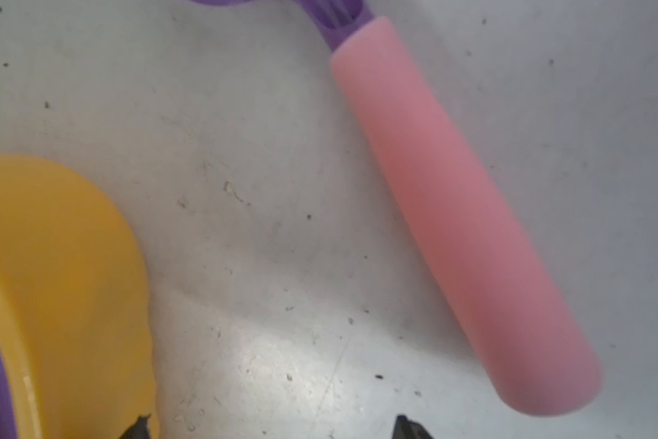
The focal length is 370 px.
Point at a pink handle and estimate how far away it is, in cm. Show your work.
Pixel: (538, 357)
Edges: (350, 37), (569, 411)
Size in the image = √((569 - 350)² + (411 - 37)²) = 433 px
Real size ≈ 10.0 cm
Distance from the camera = focal length × real size / size in the image = 370 × 10.0 / 433 = 8.5 cm
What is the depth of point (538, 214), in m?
0.105
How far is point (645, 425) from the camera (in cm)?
11.0
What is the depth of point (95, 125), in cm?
12.3
